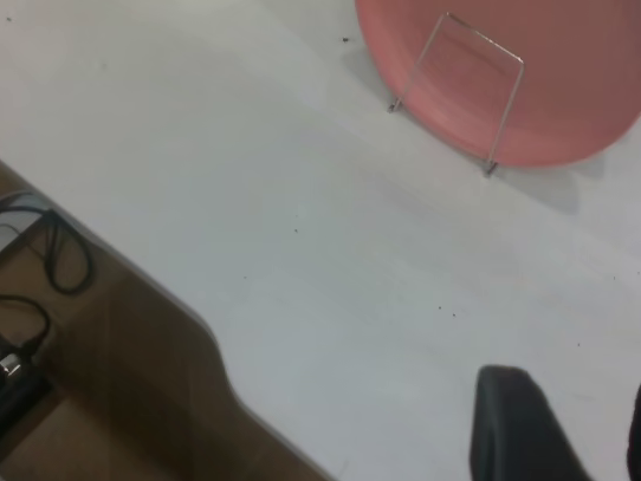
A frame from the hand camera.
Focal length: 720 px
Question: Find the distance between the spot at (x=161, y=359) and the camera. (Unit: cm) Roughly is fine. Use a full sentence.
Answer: Looking through the camera, the spot at (x=161, y=359) is about 125cm away.

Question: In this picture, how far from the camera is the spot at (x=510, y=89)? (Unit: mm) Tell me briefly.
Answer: The depth of the spot at (x=510, y=89) is 486mm.

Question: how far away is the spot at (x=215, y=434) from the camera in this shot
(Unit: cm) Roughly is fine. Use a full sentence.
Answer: The spot at (x=215, y=434) has a depth from the camera of 120cm.

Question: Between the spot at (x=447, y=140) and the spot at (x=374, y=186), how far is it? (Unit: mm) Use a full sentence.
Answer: In the real scene, the spot at (x=374, y=186) and the spot at (x=447, y=140) are separated by 67mm, point to point.

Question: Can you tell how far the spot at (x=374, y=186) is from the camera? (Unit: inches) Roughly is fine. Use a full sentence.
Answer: In this image, the depth of the spot at (x=374, y=186) is roughly 19in.

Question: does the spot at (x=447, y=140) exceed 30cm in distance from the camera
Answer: Yes

